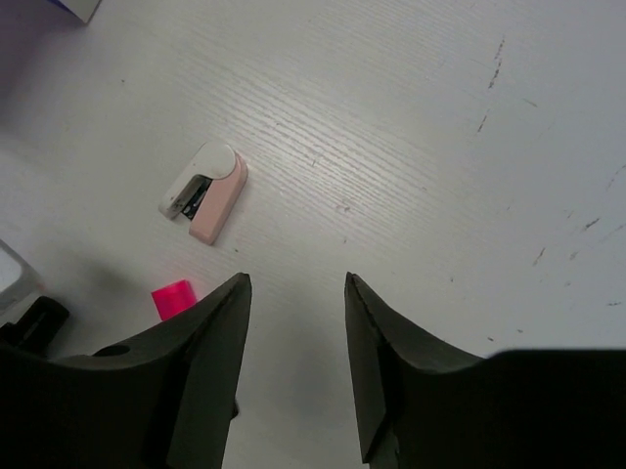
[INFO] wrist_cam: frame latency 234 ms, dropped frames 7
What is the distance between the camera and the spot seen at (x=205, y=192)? 25.6 cm
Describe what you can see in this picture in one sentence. Two black gripper fingers reach over a pale, scuffed surface with a small pink and white object, a bright pink item partly hidden by the left finger, and some dark and white things at the left edge.
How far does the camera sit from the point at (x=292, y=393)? 27.8 cm
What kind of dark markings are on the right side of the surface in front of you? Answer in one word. Scuffs
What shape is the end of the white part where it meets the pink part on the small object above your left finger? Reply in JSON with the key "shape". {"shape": "rounded"}
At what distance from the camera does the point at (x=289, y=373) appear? 27.8 cm
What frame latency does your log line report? 234 ms
